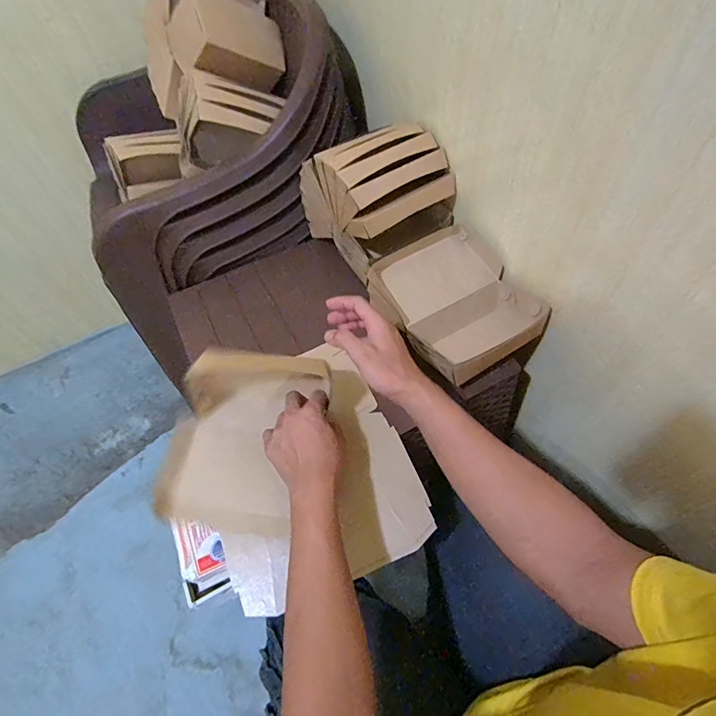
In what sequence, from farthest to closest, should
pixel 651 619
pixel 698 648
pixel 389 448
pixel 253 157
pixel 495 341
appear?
pixel 253 157
pixel 495 341
pixel 389 448
pixel 651 619
pixel 698 648

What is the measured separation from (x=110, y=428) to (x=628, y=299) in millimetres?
1394

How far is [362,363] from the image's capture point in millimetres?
461

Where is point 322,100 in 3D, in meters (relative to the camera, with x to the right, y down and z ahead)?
(-0.057, -0.445, 0.734)

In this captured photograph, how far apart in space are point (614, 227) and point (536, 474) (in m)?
0.282

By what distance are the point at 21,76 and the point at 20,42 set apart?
0.067m

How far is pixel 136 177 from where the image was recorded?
82.8 centimetres

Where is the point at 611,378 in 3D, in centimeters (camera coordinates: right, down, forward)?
(34.4, 2.8, 55.3)

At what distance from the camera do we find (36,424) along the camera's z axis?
1352 millimetres

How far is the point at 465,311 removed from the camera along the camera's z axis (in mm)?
665

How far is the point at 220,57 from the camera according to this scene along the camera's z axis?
77.9 centimetres

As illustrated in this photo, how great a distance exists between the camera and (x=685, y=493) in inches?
20.36

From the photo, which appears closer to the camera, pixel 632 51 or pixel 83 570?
pixel 632 51

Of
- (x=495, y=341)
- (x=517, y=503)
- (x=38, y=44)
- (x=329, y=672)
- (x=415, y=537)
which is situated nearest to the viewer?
(x=329, y=672)

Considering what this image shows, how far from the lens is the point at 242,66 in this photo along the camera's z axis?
0.791 meters

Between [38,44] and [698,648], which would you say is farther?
[38,44]

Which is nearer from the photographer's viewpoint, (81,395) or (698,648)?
(698,648)

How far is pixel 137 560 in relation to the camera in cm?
105.9

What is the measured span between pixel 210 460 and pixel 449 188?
55.3 cm

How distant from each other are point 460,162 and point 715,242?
1.228 ft

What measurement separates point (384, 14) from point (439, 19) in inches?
5.44

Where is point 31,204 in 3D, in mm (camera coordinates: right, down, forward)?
(-877, -415, 1181)

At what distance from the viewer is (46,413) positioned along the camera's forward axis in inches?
53.99
